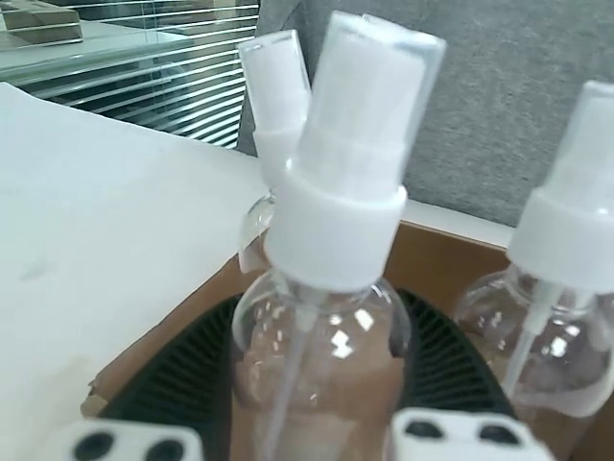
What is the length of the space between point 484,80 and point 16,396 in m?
0.328

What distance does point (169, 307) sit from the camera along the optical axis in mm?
241

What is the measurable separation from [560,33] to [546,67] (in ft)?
0.069

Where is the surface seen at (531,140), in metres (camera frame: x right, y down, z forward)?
(0.151, -0.063, 0.302)

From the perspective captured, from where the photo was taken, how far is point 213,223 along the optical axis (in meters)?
0.312

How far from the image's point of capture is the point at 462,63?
1.017 ft

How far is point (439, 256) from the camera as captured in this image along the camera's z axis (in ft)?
0.725

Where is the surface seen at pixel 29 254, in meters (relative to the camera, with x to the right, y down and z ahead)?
(-0.177, 0.014, 0.269)

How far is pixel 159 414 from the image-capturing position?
0.082 m

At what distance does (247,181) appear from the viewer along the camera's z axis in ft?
1.204

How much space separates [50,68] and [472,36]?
66.7cm

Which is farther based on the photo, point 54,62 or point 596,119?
point 54,62

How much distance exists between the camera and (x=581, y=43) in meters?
0.268

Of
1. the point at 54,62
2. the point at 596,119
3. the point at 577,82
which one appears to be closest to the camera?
the point at 596,119

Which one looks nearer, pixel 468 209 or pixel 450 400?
pixel 450 400

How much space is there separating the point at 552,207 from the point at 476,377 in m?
0.039

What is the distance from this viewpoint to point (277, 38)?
0.116 m
